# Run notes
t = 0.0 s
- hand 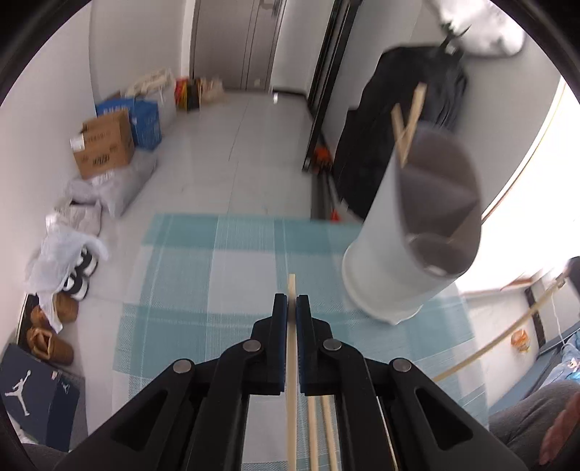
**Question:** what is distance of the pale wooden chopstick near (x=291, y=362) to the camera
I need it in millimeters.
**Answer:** Approximately 117 millimetres.

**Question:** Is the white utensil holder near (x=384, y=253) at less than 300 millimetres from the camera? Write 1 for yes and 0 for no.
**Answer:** 1

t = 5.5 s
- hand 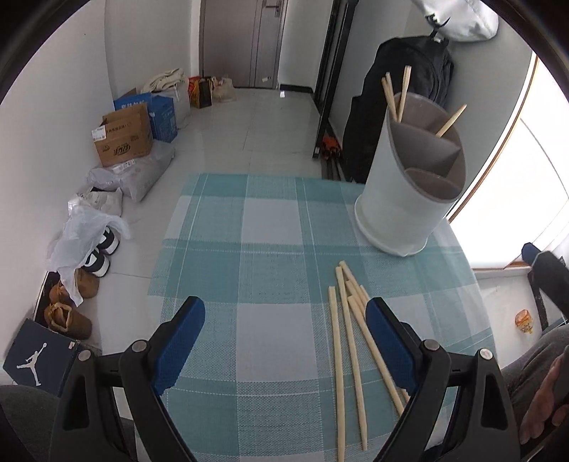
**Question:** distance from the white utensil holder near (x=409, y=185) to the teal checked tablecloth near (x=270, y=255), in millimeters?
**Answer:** Approximately 162 millimetres.

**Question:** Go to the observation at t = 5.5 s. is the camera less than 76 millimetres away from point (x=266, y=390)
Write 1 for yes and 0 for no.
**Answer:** 0

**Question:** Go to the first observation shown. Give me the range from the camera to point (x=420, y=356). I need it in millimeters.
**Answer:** Approximately 208 millimetres.

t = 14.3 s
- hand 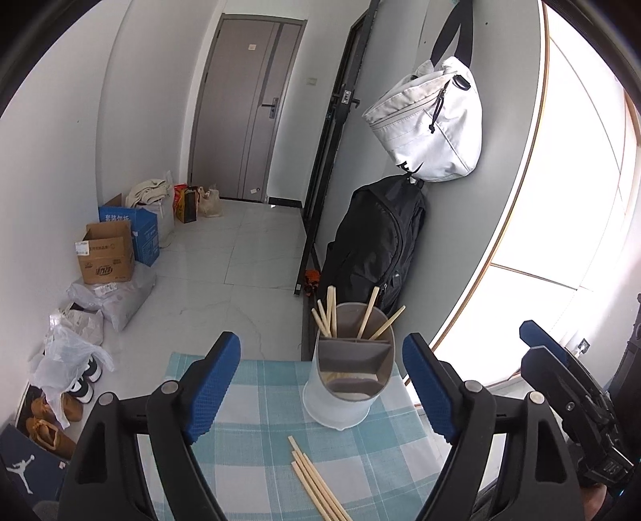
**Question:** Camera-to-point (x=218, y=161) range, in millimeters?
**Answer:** Approximately 2145 millimetres.

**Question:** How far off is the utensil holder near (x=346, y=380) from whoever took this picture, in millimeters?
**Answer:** Approximately 308 millimetres.

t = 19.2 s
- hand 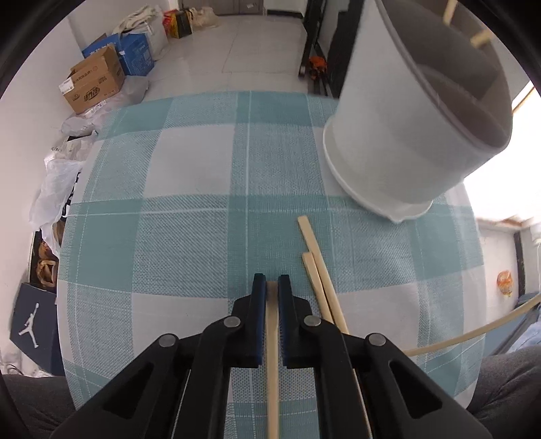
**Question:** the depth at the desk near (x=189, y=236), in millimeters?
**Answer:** Approximately 135 millimetres.

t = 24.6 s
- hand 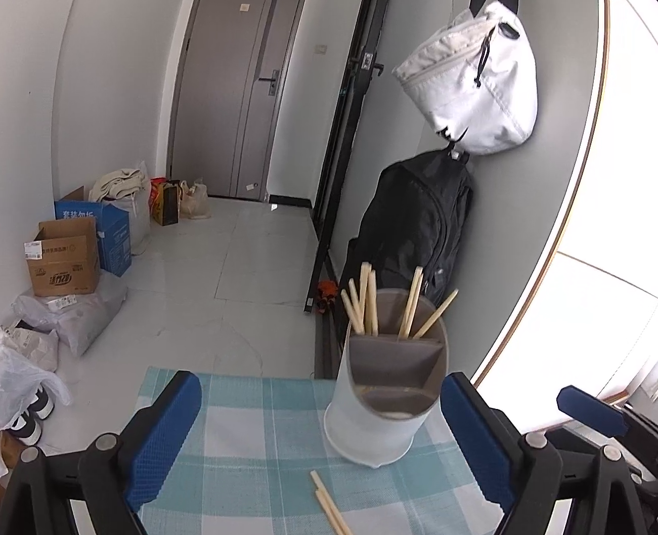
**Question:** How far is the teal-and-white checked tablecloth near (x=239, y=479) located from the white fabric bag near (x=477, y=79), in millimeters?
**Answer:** Approximately 566 millimetres.

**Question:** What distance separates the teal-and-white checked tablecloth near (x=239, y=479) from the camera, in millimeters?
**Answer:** Approximately 263 millimetres.

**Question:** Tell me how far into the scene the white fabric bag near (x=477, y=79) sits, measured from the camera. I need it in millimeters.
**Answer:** Approximately 331 millimetres.

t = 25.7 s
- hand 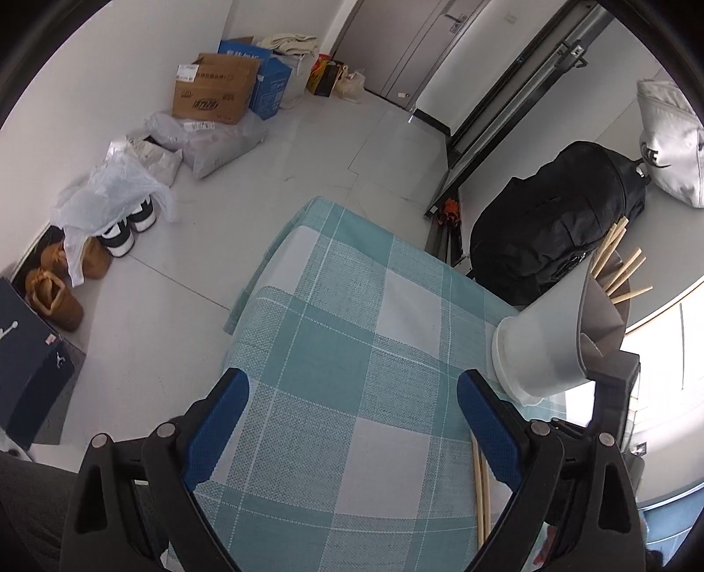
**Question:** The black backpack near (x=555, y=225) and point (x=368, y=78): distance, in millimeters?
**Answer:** Approximately 2231 millimetres.

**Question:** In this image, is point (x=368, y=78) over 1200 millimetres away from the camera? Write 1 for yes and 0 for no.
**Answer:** 1

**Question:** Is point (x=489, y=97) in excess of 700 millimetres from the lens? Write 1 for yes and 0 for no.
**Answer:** 1

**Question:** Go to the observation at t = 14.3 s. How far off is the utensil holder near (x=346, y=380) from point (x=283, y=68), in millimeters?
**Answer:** Approximately 2525 millimetres.

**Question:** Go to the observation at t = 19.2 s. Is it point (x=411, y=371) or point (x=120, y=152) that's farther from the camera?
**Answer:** Point (x=120, y=152).

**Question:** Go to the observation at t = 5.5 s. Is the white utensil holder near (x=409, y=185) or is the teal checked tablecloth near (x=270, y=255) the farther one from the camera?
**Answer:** The teal checked tablecloth.

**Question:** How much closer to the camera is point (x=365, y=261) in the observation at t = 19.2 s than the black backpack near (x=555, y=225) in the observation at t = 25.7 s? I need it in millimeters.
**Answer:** 239 millimetres.

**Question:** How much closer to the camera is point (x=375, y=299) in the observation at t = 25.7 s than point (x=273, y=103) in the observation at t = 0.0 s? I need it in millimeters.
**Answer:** 1470 millimetres.

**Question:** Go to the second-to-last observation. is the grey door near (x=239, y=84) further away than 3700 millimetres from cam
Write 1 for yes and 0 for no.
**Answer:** 0

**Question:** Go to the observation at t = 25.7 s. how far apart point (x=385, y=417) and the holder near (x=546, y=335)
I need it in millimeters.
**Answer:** Approximately 170 millimetres.

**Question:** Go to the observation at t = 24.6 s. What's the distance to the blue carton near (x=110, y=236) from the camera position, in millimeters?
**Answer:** Approximately 1037 millimetres.

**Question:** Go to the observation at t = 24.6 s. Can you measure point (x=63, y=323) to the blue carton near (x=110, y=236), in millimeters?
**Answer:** Approximately 440 millimetres.

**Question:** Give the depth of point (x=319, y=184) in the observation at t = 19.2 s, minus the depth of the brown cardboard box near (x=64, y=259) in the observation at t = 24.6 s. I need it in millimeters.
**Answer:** -606 millimetres.

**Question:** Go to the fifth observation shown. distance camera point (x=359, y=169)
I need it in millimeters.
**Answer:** Approximately 1339 millimetres.

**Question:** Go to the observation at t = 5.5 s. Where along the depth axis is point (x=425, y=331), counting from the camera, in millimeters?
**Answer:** Approximately 197 millimetres.

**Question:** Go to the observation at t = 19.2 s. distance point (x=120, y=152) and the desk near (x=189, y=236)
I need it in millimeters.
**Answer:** Approximately 118 millimetres.

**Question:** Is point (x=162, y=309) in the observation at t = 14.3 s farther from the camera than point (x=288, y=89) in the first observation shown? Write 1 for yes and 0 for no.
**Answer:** 0

